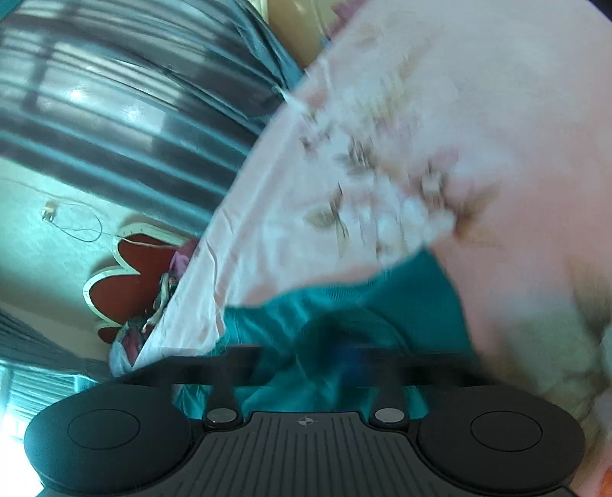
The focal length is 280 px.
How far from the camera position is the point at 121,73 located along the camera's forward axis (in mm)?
885

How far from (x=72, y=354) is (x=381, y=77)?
108.98 inches

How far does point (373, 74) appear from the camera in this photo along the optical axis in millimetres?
250

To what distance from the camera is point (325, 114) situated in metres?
0.298

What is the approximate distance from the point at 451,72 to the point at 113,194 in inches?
64.91

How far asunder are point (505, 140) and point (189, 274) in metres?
0.506

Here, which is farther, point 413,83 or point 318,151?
point 318,151

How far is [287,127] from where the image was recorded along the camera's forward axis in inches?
13.86

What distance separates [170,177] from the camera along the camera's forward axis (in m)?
1.345

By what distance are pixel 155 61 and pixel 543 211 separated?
1.455 m

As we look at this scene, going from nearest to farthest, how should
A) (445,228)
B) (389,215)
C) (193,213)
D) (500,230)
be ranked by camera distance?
(500,230), (445,228), (389,215), (193,213)

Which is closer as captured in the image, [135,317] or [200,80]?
[200,80]

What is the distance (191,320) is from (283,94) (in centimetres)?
113.0

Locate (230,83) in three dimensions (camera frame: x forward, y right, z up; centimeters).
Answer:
(112.2, -36.5, 85.3)

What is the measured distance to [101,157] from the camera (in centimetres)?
112.1

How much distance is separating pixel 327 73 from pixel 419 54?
150mm

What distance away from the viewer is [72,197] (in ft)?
4.157

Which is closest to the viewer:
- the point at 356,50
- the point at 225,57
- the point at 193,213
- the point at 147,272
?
the point at 356,50

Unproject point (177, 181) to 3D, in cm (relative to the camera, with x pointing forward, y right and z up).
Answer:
(137.5, -69.7, 44.0)

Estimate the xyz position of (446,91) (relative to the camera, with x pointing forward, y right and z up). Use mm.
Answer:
(174, 110, 136)

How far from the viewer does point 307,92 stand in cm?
33.8

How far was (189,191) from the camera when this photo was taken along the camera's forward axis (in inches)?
56.58
